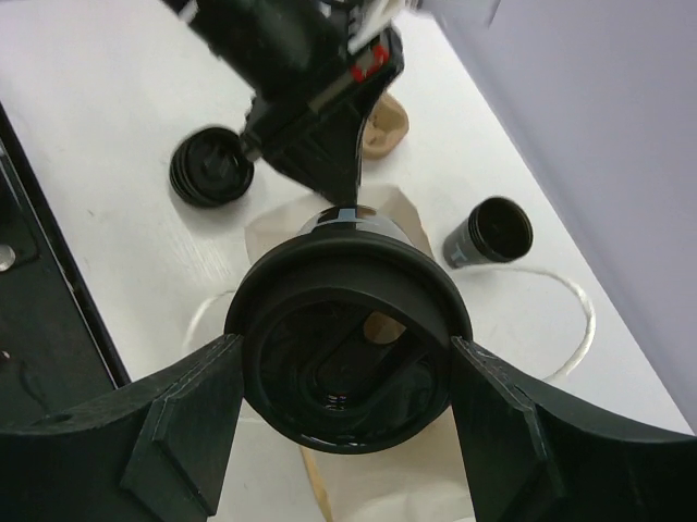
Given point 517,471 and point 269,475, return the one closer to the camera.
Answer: Point 517,471
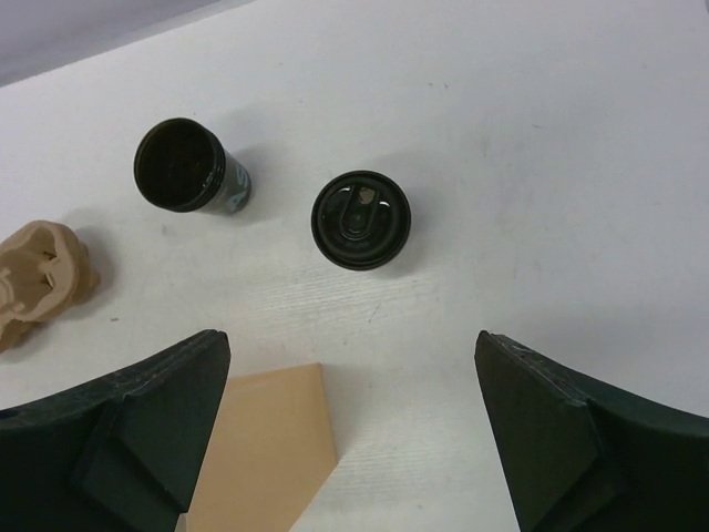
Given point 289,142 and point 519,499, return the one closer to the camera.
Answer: Point 519,499
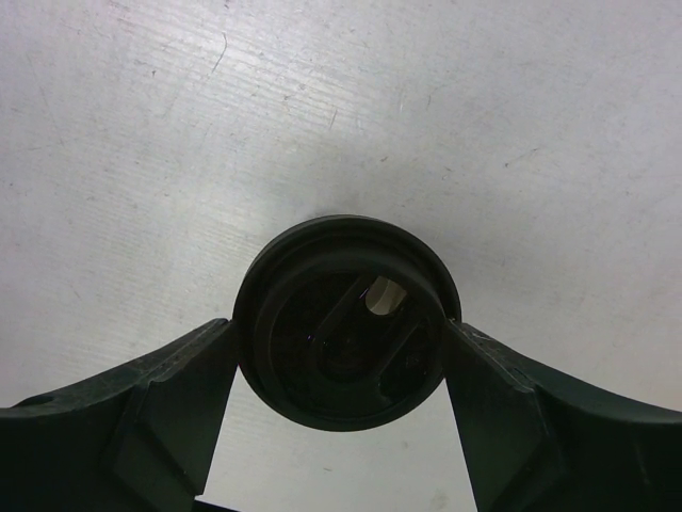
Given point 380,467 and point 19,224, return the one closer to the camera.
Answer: Point 19,224
